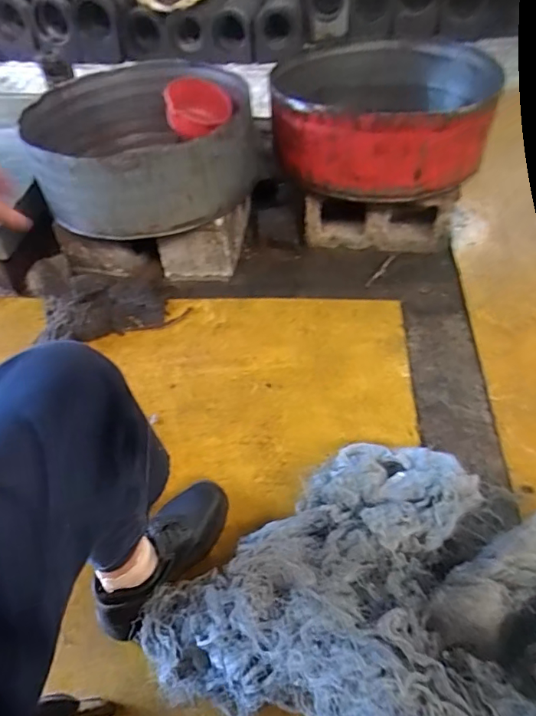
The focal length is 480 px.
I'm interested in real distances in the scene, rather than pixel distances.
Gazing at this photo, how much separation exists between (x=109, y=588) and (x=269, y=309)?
0.70m

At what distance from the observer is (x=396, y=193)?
112.8cm

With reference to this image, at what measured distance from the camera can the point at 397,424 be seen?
3.080 feet

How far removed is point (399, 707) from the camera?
1.670ft

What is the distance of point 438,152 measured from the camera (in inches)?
41.84

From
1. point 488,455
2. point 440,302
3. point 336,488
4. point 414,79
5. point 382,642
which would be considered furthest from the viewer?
point 414,79

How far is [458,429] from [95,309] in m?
0.85

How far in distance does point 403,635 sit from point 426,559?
140 mm

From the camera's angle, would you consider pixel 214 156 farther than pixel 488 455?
Yes

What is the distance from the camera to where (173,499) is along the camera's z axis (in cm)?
83.7

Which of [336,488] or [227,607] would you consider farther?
[336,488]

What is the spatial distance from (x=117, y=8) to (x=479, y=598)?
107.29 inches

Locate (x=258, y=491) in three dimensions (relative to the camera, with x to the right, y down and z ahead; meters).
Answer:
(-0.017, 0.240, 0.870)

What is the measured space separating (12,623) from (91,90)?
1366 mm

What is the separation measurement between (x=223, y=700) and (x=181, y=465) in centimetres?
38.3

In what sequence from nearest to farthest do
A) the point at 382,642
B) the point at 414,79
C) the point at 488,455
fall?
the point at 382,642
the point at 488,455
the point at 414,79

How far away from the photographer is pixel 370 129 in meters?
1.03

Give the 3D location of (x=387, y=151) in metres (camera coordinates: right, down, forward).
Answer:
(0.262, -0.451, 1.058)

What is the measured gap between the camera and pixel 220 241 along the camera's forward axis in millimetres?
1172

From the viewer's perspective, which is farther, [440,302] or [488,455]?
[440,302]

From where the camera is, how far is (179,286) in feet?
4.14

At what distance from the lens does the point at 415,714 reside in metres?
0.50

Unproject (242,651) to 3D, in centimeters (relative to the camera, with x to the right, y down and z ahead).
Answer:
(-3.4, 39.0, 64.4)
